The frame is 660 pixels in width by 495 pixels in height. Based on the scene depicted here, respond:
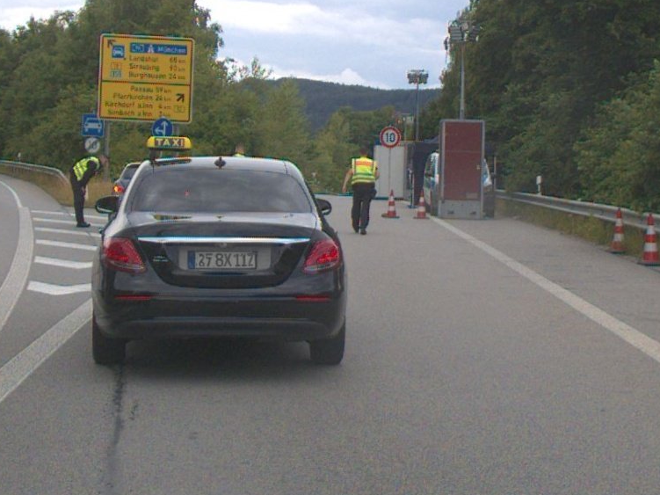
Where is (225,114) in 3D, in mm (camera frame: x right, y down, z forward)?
(-4427, -5373, 59948)

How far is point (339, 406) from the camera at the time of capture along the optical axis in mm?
8850

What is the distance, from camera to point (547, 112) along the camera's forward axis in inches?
2048

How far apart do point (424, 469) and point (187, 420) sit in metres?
1.73

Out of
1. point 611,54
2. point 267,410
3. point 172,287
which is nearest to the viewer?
point 267,410

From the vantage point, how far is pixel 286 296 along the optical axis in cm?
931

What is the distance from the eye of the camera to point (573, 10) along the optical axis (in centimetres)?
4060

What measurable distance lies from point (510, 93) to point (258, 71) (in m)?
17.4

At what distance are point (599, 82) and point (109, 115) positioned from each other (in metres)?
17.9

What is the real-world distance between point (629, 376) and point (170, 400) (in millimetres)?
3349

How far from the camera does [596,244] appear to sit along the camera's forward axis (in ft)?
89.2

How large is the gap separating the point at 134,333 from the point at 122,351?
84cm

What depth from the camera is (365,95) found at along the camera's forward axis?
133 feet

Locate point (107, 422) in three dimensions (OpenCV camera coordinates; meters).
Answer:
(-1.27, 0.95, 8.13)

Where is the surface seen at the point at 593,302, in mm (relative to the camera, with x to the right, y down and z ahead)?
(2863, 568, 15533)

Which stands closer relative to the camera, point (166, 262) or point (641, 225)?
point (166, 262)

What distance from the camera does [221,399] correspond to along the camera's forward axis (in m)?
9.02

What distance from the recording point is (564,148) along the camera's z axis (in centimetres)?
4313

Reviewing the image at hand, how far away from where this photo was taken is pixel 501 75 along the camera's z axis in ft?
195

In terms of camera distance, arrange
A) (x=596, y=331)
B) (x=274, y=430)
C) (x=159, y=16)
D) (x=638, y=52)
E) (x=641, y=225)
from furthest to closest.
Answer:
(x=159, y=16), (x=638, y=52), (x=641, y=225), (x=596, y=331), (x=274, y=430)

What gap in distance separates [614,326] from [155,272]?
544 centimetres

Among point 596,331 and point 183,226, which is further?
point 596,331

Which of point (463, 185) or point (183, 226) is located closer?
point (183, 226)
